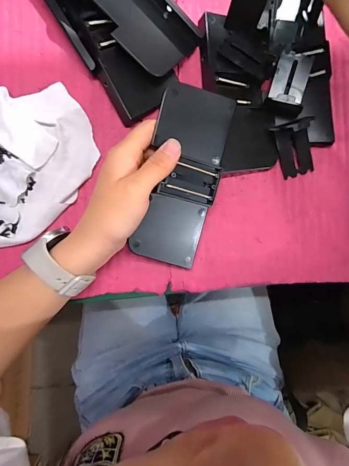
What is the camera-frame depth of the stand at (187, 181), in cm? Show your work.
Edges: (201, 89), (160, 261)
Actual size parallel to the image plane ≈ 16.8 cm
Apparent size = √((201 − 160)² + (261 − 89)²) = 177 px
Focal length ≈ 320 px
Distance from the camera = focal length × actual size ÷ apparent size = 320 × 16.8 ÷ 177 = 30.4 cm
